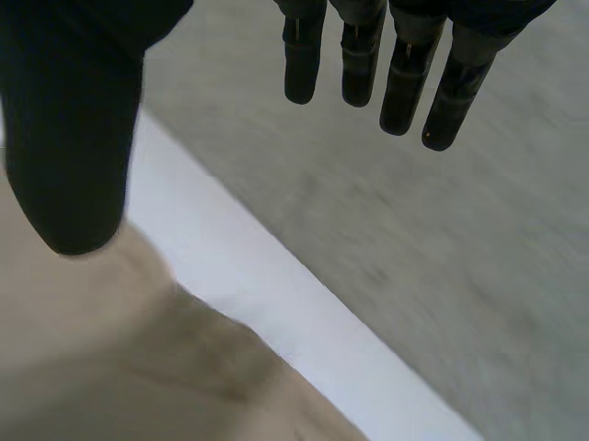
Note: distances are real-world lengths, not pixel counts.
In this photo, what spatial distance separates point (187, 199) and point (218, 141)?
6.82 inches

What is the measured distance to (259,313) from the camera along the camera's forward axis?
43.1 centimetres

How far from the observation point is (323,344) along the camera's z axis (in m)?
0.453

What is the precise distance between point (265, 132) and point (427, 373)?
46.5cm

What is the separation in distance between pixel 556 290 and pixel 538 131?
0.214 meters

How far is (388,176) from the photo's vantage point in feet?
1.831

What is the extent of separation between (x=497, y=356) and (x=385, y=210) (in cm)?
25.7

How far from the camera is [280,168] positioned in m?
0.625

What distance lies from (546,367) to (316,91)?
522mm

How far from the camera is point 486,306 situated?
50.8cm

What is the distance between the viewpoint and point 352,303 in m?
0.577

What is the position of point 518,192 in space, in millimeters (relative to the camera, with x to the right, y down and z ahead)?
(311, -34, 493)

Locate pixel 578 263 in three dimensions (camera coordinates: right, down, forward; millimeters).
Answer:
(374, 60, 467)

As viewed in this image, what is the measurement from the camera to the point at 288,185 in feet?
2.032

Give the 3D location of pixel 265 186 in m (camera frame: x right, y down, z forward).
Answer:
(-0.045, -0.055, 0.635)

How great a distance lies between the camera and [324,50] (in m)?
0.592

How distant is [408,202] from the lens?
54.8 centimetres

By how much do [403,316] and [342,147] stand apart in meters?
0.280
